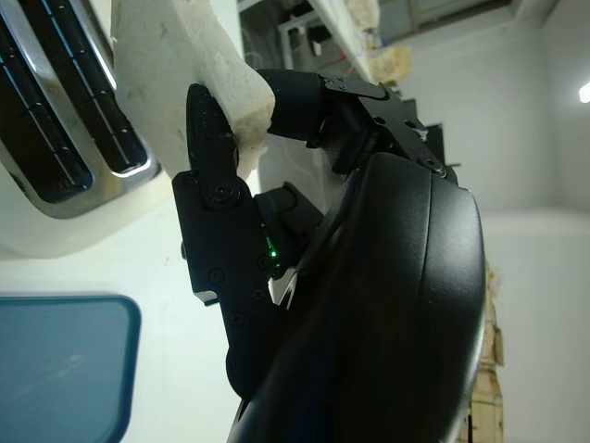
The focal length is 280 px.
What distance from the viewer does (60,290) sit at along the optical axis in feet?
0.89

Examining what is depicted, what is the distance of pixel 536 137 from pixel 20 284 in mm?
4631

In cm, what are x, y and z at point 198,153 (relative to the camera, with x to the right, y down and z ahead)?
(-2.8, -2.0, 8.1)

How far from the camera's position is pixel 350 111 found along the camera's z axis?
0.11 metres

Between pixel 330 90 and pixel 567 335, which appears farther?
pixel 567 335

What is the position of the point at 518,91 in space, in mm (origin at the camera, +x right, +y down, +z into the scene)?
(2876, -1677, 3596)

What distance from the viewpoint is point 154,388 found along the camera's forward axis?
13.80 inches

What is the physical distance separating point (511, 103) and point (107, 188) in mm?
4732

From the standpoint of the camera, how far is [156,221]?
0.37 m

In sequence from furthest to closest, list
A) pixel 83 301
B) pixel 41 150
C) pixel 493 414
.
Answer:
pixel 493 414 → pixel 83 301 → pixel 41 150

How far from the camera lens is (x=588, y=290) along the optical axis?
8.824 ft

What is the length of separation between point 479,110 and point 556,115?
848 mm

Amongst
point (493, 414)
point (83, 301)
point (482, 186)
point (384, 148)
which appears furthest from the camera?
point (482, 186)

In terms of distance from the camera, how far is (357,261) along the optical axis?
6.2 cm

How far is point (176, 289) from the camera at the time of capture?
15.34 inches

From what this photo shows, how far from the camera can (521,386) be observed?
108.24 inches

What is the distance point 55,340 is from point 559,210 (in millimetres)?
4456

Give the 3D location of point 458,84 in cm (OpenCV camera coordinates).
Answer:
(228.6, -190.7, 390.9)

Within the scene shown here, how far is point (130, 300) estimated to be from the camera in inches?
12.86

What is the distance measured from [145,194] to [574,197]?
4.52 metres

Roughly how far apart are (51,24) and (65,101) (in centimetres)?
5.4

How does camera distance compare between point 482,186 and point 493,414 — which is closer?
point 493,414

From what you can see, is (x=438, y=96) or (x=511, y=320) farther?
(x=438, y=96)
